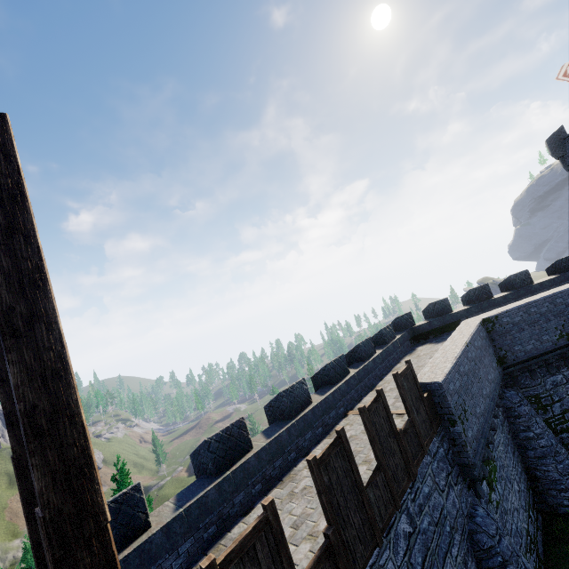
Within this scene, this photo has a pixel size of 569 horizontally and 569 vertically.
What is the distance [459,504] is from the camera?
806 cm

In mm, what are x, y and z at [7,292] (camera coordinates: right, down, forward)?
(-1945, 59, 1998)

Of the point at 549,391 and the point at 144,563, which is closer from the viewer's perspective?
the point at 144,563

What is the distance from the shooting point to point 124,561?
18.0 feet

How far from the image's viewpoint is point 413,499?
6652mm

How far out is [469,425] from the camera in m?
9.16

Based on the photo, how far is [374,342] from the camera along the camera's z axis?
16.6 metres

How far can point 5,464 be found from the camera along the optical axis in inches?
2771

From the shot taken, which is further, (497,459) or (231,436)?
(497,459)

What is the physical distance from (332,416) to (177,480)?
272 ft

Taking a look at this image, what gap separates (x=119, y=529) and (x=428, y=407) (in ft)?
26.7

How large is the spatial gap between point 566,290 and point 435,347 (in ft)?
23.4

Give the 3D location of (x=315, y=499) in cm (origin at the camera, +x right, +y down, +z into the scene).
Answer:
(75, 522, 691)

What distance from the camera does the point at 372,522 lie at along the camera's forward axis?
537cm

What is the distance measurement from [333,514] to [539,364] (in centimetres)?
1609

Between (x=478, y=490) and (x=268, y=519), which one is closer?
(x=268, y=519)

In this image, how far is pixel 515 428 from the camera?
1362 cm

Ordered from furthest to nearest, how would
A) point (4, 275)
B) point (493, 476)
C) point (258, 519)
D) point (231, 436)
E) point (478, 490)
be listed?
point (493, 476)
point (478, 490)
point (231, 436)
point (258, 519)
point (4, 275)

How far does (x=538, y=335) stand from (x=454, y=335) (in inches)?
209

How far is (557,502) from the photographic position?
12.5 m

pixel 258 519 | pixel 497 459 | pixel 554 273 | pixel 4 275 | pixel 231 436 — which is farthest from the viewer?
pixel 554 273

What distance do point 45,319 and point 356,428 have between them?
995 cm

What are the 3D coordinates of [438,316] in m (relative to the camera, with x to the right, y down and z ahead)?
(10.26, 2.10, 18.92)
